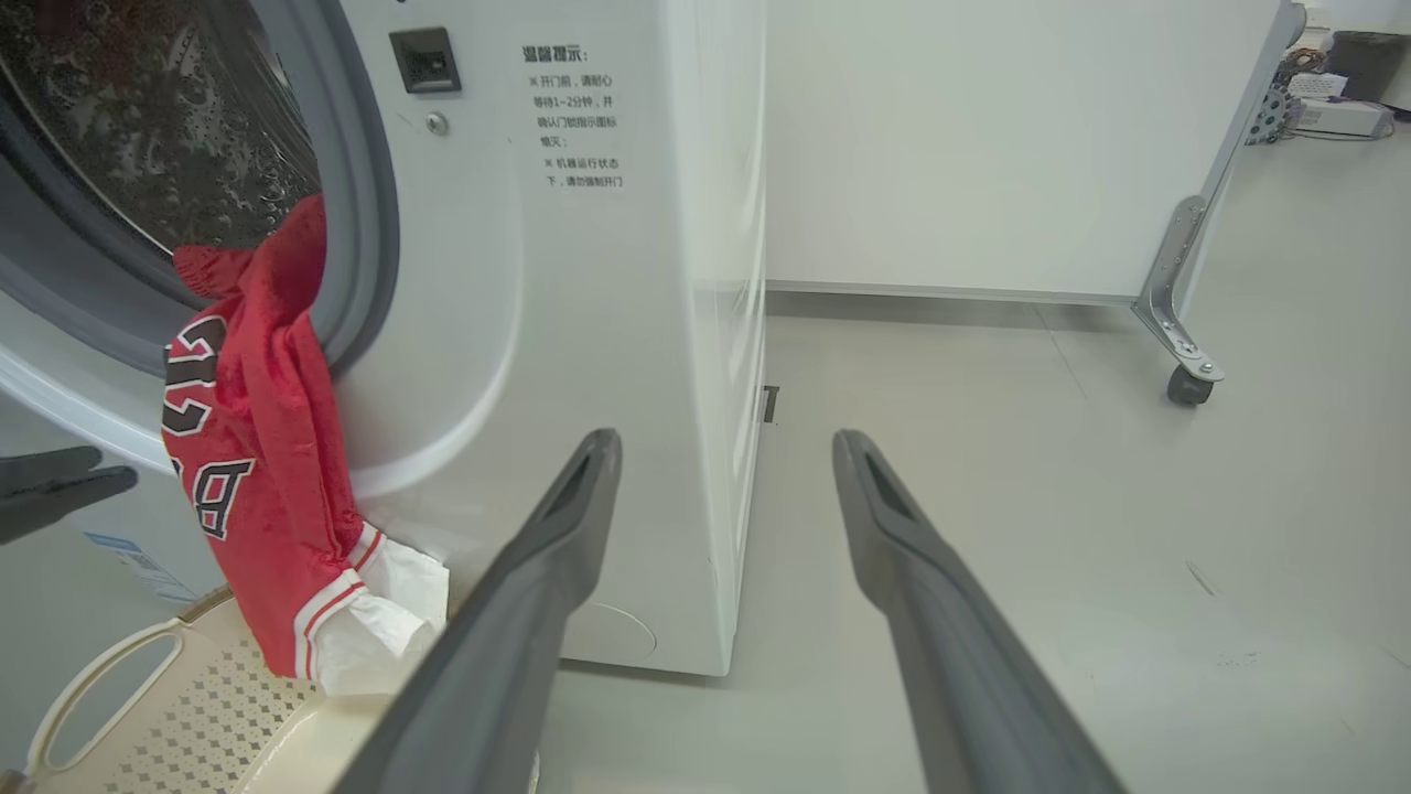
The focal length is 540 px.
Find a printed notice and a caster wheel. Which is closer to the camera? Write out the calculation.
Printed notice: at (575, 103), depth: about 18.2 cm
Caster wheel: at (1187, 389), depth: about 68.7 cm
Comparison: 18.2 < 68.7
Closer: printed notice
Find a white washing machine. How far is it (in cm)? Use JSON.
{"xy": [521, 136], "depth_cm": 19.0}
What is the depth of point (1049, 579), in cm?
51.9
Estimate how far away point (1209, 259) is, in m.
1.04
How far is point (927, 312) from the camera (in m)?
0.94
